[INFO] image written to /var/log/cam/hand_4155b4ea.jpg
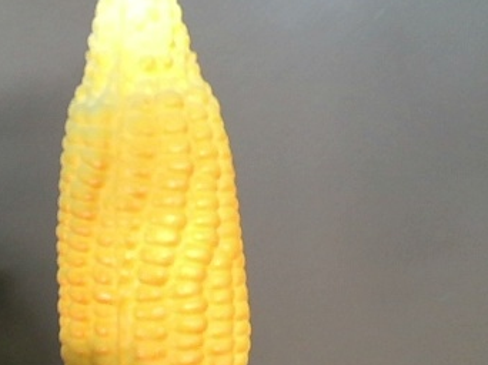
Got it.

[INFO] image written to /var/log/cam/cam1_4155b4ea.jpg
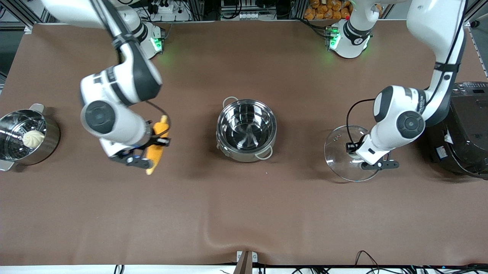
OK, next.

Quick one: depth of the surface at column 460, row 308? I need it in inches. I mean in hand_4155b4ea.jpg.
~16.7 inches
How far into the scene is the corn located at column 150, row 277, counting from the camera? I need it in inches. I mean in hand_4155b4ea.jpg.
~4.5 inches
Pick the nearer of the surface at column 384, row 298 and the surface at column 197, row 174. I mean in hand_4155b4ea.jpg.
the surface at column 197, row 174
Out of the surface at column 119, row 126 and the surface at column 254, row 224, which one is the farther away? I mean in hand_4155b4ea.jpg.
the surface at column 254, row 224
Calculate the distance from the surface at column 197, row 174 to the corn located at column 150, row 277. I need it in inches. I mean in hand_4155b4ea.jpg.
~1.0 inches
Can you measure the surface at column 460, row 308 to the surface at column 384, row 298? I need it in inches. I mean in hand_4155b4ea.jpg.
~2.4 inches
